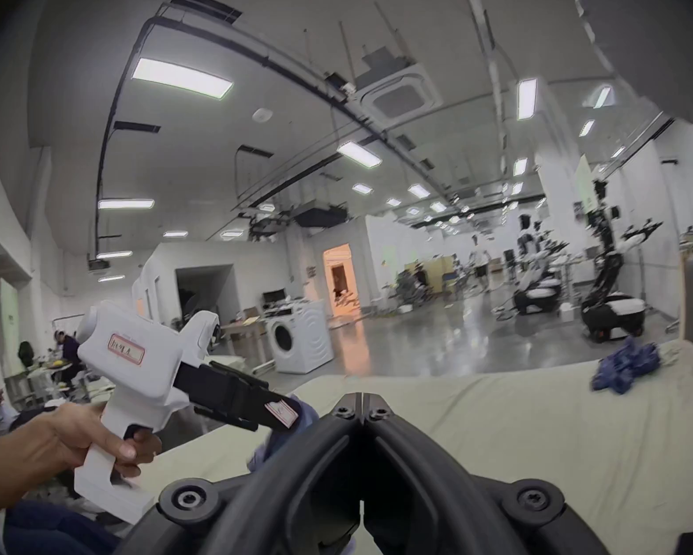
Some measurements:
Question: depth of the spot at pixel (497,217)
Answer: Around 7262 mm.

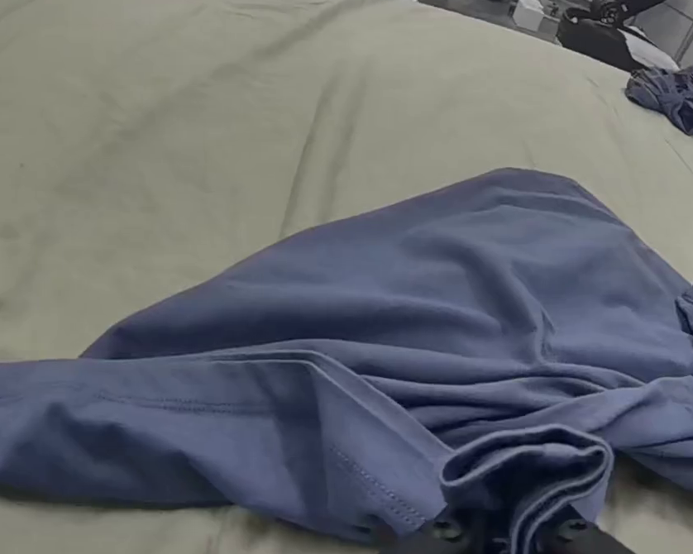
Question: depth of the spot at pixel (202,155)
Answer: Around 325 mm.

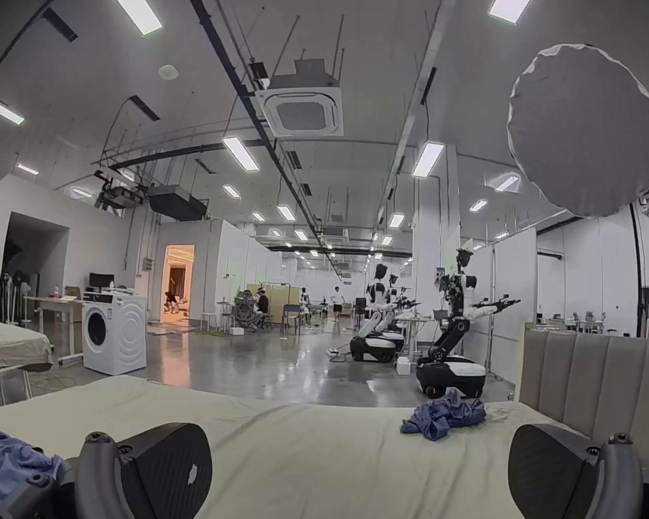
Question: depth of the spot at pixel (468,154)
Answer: Around 6544 mm.

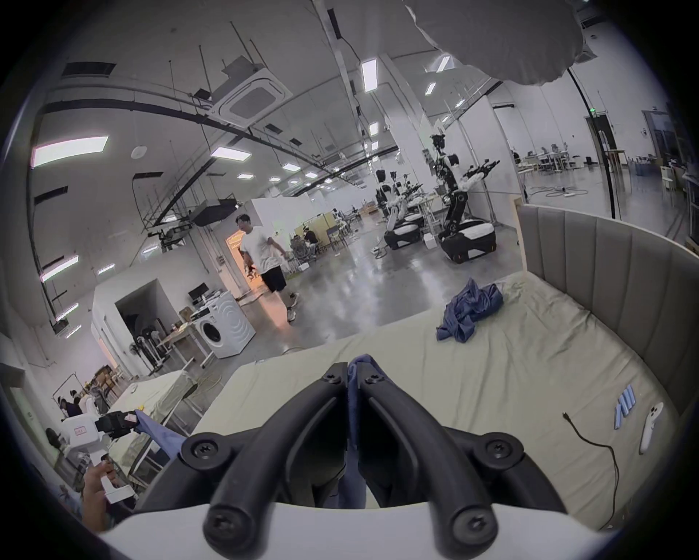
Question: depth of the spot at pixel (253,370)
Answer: Around 1194 mm.

